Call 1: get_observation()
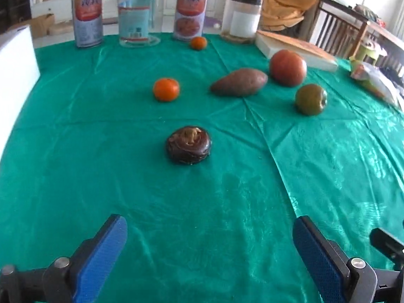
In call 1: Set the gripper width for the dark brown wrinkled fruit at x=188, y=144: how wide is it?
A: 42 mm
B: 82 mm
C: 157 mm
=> A
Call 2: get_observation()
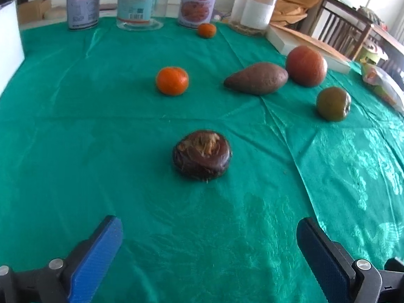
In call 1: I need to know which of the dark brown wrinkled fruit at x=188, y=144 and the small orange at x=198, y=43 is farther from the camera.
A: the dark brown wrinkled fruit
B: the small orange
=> B
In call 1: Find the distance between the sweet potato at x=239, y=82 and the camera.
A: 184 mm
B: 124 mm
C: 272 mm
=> C
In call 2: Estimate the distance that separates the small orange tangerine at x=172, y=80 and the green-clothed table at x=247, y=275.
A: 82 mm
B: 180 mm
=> B
